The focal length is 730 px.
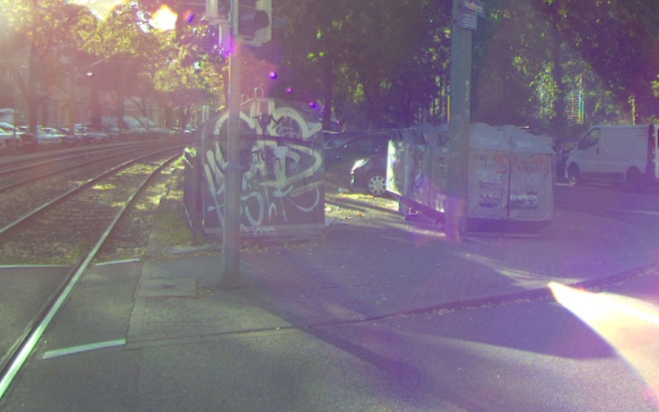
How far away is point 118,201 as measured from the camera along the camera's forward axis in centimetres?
1424

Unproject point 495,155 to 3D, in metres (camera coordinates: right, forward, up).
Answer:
(2.40, 10.42, 0.70)

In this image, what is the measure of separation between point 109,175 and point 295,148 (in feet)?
43.7

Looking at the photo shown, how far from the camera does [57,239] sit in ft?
34.2

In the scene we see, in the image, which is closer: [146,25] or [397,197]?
[397,197]

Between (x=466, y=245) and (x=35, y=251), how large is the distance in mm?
5014

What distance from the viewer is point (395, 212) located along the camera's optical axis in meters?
12.3

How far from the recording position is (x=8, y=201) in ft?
47.4

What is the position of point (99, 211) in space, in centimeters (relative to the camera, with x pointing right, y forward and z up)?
(-418, 1351, -7)

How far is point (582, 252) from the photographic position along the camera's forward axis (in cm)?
885

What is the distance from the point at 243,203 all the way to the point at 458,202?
9.78 feet

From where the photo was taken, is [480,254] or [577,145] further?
[577,145]

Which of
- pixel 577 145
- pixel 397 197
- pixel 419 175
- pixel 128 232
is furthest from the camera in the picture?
pixel 577 145

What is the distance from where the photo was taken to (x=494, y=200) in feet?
34.5

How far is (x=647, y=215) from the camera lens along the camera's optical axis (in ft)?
43.8

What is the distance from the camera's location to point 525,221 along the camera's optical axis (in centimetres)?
1076

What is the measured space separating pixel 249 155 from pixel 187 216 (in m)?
1.66

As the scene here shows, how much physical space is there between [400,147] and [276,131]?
14.2ft

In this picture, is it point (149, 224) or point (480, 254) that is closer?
point (480, 254)

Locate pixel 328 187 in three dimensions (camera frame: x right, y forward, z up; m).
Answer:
(-0.01, 15.77, 0.38)

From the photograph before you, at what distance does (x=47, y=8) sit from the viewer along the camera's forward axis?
41.0 m

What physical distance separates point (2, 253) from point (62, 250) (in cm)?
64

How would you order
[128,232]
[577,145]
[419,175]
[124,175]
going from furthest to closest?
[577,145]
[124,175]
[419,175]
[128,232]
